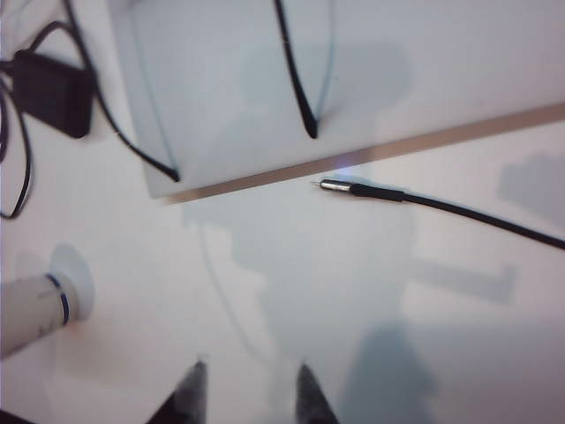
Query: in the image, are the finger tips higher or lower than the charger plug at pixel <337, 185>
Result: Lower.
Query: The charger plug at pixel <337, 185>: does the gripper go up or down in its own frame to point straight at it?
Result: Down.
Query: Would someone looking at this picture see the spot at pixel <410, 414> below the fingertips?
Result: Yep.
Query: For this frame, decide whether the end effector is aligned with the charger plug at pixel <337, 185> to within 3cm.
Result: Nope.
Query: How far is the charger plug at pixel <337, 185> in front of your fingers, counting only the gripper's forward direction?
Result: About 13.6cm.
